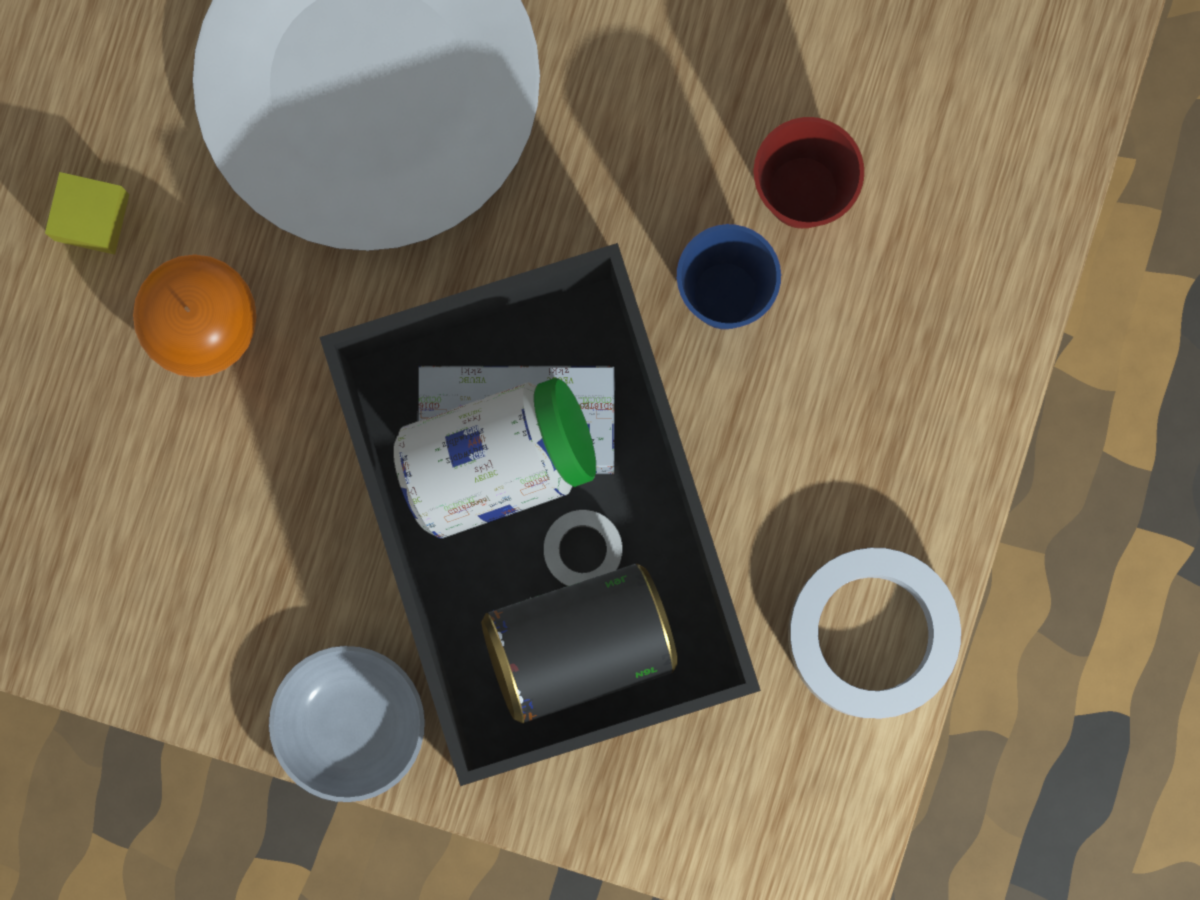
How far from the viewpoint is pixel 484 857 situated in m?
3.156

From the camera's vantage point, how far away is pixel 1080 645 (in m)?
3.162

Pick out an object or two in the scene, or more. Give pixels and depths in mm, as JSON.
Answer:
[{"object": "cup", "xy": [808, 172], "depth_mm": 2555}, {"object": "cube", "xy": [87, 213], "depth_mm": 2520}]

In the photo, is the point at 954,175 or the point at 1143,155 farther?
the point at 1143,155

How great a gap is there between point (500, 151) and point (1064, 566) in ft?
2.707

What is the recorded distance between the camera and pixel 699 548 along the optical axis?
8.225ft

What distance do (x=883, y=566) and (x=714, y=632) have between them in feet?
0.413

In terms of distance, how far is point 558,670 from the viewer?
7.906ft

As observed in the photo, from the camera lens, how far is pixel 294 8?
256.5 cm

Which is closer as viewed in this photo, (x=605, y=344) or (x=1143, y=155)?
(x=605, y=344)

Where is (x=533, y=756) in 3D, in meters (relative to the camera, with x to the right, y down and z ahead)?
(-0.042, 0.194, 2.415)

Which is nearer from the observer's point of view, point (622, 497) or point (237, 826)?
point (622, 497)

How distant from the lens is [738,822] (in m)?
2.530

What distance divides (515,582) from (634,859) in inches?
7.88

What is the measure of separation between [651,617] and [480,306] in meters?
0.237

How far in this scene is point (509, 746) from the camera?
253.3cm

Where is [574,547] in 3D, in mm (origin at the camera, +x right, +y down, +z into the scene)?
(-17, 65, 2541)

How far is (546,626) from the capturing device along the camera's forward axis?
7.917ft
